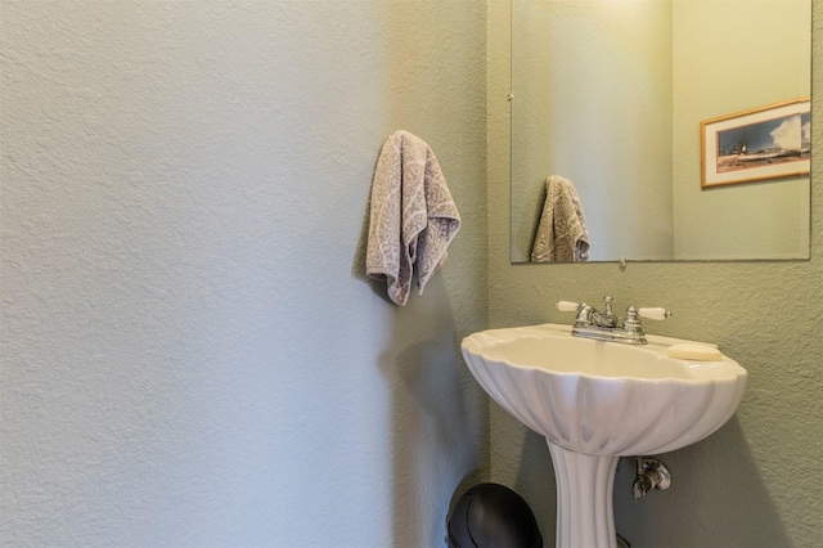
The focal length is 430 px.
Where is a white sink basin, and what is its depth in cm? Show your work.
Pixel: (603, 389)
Edges: (467, 363), (734, 409)
Apparent size = √((734 - 467)² + (409 - 363)²) = 271 px
True size ≈ 48.1 cm
Distance = focal length · true size / apparent size = 430 · 48.1 / 271 = 76.3 cm
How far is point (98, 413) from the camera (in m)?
0.699
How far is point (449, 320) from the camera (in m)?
1.216
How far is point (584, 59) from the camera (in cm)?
123.5
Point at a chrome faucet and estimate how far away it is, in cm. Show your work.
Pixel: (611, 322)
Edges: (557, 308), (669, 317)
Apparent size = √((669 - 557)² + (317 - 308)²) = 112 px
True size ≈ 25.9 cm
Distance = focal length · true size / apparent size = 430 · 25.9 / 112 = 99.4 cm
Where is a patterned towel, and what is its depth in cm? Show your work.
Pixel: (408, 216)
Edges: (403, 305), (412, 135)
Apparent size = √((412 - 403)² + (305 - 135)²) = 170 px
True size ≈ 39.6 cm
Distance = focal length · true size / apparent size = 430 · 39.6 / 170 = 100.2 cm
